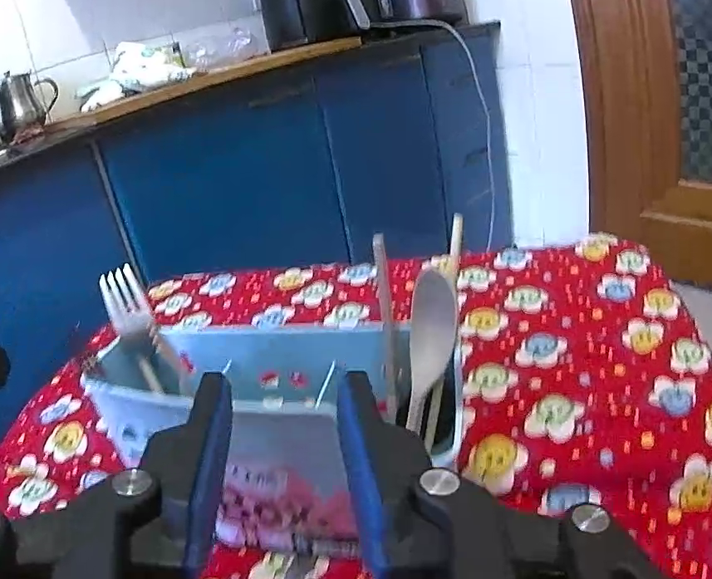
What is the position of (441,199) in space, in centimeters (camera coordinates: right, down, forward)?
(23.6, -24.0, 136.3)

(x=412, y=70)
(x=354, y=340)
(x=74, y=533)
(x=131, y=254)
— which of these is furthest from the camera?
(x=412, y=70)

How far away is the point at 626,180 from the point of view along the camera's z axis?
1.33 meters

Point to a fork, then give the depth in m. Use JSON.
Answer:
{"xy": [125, 301], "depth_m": 0.288}

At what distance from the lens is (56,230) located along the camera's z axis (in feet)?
2.19

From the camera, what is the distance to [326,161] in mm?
1033

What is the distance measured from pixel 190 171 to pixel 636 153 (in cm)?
120.1

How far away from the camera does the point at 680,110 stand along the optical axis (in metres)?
1.13

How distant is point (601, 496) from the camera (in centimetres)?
25.9

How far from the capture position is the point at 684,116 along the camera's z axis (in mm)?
1124

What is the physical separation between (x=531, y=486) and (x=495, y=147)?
141.3 centimetres

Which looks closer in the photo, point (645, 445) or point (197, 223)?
point (645, 445)

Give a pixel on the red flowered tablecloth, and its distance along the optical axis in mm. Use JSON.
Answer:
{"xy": [596, 394], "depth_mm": 311}

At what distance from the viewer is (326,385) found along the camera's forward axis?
0.831 feet

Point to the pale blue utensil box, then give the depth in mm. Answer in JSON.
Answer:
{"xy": [279, 413], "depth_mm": 204}

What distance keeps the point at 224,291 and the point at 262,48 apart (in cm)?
108.6

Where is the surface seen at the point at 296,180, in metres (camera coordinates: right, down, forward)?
(-0.116, -0.215, 0.987)

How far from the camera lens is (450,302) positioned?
0.727 ft

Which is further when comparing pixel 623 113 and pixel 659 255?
pixel 659 255

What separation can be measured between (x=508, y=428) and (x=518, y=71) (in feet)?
4.62
